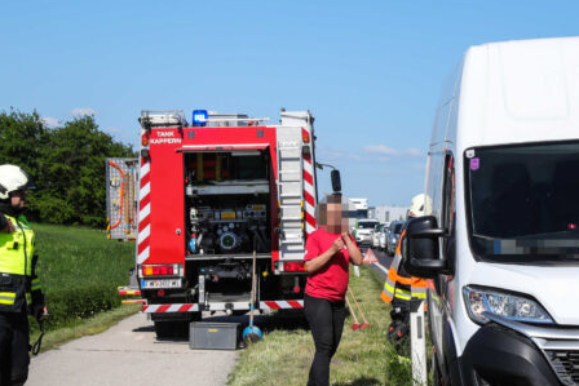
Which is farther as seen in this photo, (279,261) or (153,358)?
(279,261)

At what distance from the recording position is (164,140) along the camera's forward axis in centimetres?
1772

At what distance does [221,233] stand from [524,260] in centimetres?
1184

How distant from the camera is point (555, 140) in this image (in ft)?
23.4

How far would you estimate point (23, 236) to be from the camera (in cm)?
877

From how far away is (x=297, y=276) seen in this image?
18.3m

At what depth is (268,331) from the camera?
18.4m

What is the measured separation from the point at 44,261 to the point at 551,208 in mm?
32383

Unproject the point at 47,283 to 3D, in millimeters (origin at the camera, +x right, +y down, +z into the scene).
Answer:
(-5234, 1981, 25612)

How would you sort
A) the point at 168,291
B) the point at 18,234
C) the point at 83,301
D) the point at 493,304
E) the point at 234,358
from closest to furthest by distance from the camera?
the point at 493,304, the point at 18,234, the point at 234,358, the point at 168,291, the point at 83,301

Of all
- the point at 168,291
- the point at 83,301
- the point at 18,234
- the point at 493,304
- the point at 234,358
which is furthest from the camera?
the point at 83,301

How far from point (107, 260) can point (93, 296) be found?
19.6m

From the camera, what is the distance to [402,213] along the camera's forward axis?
72358 mm

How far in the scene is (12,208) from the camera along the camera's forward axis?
8.85m

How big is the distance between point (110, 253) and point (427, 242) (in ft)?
136

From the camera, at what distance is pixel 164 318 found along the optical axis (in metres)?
17.6

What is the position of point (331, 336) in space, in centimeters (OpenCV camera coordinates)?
(39, 133, 1043)

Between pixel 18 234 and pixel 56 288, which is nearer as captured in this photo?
pixel 18 234

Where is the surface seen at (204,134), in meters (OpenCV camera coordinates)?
(-1.30, -0.91, 17.88)

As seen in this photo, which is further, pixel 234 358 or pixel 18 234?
pixel 234 358

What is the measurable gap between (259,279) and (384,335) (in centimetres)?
234

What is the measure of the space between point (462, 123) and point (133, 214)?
13.6 m

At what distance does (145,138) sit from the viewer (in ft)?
58.5
